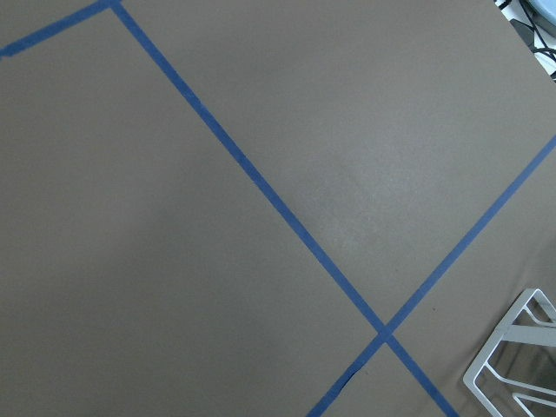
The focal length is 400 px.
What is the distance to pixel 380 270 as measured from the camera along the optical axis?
38.7 cm

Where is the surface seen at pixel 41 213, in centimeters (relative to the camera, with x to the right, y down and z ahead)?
(-18.3, 0.5, 30.9)

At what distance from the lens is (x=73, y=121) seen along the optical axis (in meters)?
0.329

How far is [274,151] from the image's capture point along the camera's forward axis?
0.378m

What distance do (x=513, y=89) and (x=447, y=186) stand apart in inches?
6.71

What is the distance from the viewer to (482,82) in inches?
18.72

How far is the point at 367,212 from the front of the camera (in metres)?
0.395

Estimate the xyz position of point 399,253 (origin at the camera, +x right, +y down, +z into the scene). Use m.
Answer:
(0.119, 0.046, 0.397)

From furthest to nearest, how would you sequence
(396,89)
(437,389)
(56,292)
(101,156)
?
(396,89)
(437,389)
(101,156)
(56,292)

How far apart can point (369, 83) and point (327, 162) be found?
0.344 ft

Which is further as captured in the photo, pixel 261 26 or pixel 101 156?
pixel 261 26

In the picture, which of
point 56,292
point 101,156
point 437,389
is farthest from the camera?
point 437,389

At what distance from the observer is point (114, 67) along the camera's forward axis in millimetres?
348

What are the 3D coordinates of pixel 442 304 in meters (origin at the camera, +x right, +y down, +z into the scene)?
(0.163, 0.097, 0.401)

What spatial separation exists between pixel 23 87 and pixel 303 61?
25.1 cm

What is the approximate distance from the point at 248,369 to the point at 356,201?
184 mm

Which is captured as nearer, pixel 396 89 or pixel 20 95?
pixel 20 95

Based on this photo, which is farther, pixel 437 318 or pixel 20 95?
pixel 437 318

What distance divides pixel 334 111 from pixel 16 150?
0.923 feet

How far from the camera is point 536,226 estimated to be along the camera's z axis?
45.8cm

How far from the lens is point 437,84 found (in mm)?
454

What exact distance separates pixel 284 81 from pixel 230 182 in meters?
0.118

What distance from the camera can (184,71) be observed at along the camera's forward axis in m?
0.366
